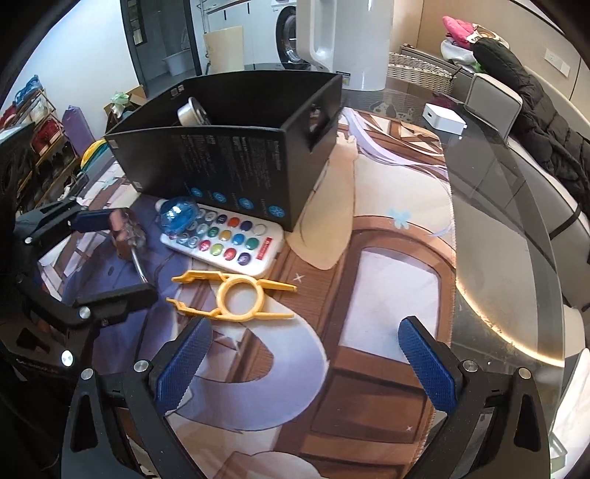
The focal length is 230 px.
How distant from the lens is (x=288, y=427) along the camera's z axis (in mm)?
89

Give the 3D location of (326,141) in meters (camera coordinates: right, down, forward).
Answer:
(0.016, -0.088, 0.159)

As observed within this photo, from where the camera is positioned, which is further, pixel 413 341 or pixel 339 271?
pixel 339 271

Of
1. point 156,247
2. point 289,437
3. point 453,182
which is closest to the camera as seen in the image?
point 289,437

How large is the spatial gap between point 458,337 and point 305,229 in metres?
0.12

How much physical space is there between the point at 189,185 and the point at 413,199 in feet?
0.56

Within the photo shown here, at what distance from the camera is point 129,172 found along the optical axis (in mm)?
147

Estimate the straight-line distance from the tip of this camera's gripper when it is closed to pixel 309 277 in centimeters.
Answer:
2.4

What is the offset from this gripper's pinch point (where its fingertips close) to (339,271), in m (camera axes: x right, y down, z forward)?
(0.019, -0.027, 0.004)

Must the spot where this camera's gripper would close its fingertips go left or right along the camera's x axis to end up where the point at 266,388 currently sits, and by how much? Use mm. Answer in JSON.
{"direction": "left", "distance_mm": 21}

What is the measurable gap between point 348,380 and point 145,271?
0.15m

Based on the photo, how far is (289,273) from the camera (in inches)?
5.21

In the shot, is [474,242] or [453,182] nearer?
[474,242]

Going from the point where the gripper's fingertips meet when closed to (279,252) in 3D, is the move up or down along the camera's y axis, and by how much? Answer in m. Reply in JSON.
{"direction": "up", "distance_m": 0.038}

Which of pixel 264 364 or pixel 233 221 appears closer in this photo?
pixel 264 364

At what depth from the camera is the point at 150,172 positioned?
138 millimetres

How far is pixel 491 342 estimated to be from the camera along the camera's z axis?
0.11 metres

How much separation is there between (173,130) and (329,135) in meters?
0.12

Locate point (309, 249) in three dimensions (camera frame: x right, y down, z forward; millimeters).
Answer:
(2, -4, 140)

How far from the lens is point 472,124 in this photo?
0.28m

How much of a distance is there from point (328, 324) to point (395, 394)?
55mm

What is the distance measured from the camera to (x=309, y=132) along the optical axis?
112 mm

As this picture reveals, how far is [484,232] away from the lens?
15.4 cm

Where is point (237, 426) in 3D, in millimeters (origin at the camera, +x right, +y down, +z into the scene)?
(-35, 88, 88)

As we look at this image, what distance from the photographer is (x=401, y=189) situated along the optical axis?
0.17 meters

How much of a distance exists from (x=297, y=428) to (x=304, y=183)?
0.14 meters

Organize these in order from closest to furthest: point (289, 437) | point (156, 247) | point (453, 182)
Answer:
point (289, 437) → point (156, 247) → point (453, 182)
